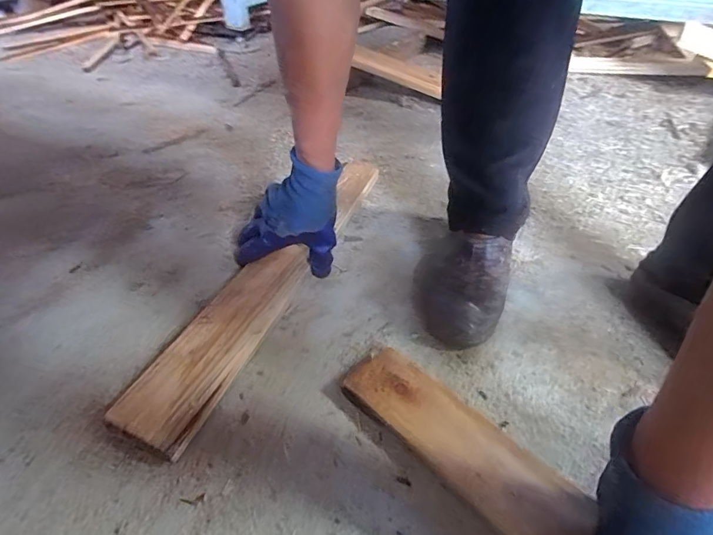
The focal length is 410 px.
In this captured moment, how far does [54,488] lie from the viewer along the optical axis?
0.318 m

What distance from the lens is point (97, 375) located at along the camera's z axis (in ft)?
1.289

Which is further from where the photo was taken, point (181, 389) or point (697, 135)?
point (697, 135)

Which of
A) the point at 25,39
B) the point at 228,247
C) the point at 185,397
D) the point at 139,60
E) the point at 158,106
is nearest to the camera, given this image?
the point at 185,397

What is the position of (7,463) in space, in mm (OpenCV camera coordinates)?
(-279, 157, 330)

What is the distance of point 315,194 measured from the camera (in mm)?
425

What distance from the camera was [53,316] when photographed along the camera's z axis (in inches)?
17.63

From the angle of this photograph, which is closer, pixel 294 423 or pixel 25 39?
pixel 294 423

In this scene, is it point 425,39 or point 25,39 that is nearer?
point 425,39

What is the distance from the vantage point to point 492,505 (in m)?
0.295

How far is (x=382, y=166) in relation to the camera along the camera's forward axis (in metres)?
0.712

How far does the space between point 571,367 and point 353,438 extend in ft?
0.738

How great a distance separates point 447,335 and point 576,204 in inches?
13.85

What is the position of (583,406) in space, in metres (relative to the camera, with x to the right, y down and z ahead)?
(0.206, 0.126, 0.372)

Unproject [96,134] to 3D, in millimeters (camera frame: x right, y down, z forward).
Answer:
(-500, -255, 791)

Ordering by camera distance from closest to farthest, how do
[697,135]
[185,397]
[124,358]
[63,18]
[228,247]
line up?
[185,397] < [124,358] < [228,247] < [697,135] < [63,18]

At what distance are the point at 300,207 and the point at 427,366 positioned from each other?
8.19 inches

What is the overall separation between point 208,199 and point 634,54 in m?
1.129

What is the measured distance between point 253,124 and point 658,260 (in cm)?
73.1

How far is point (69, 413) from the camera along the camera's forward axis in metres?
0.364

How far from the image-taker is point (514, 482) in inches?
12.07

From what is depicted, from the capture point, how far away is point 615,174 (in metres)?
0.692

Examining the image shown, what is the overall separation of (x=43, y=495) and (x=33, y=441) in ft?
0.174
